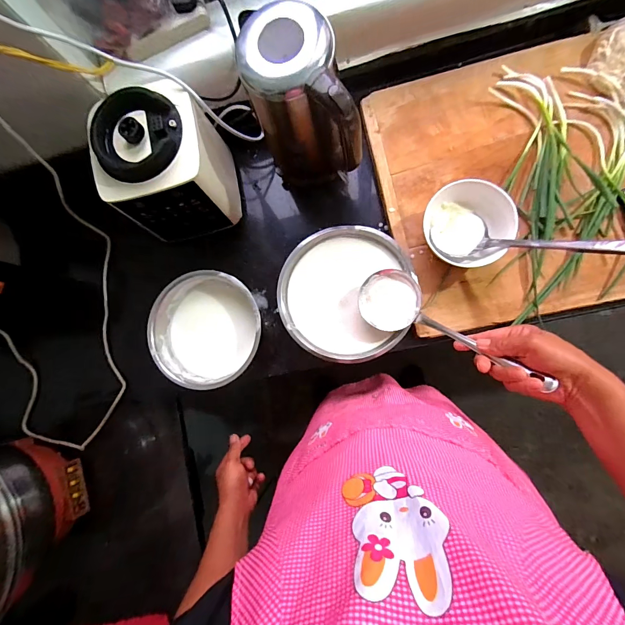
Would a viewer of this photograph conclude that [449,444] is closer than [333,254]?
Yes

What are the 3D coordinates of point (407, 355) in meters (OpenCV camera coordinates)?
(0.386, 0.181, 1.399)

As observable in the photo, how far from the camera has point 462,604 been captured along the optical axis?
184 millimetres

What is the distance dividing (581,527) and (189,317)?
1.578 metres

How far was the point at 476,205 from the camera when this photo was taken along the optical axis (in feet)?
1.894

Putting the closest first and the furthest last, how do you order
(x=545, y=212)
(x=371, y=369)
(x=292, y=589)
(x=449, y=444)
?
(x=292, y=589) → (x=449, y=444) → (x=545, y=212) → (x=371, y=369)

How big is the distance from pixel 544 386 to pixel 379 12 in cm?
62.1

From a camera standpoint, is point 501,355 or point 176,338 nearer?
point 501,355

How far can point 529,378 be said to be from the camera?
0.418m

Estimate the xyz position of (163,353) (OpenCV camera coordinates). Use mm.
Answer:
(-278, 79, 629)

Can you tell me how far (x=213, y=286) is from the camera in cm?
64.5

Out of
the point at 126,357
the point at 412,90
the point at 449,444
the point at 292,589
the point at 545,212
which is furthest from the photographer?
the point at 126,357

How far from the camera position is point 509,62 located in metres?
0.628

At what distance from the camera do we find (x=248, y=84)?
0.482m

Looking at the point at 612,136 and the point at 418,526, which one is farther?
the point at 612,136

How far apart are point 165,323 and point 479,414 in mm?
1226

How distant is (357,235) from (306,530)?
490mm

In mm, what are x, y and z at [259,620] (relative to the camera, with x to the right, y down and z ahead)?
(-34, 193, 205)

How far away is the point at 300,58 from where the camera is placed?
46.9 cm

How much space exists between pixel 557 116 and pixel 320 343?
1.846 feet

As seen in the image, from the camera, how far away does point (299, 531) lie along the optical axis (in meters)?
0.262

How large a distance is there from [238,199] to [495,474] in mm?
621

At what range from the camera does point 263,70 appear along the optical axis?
469mm
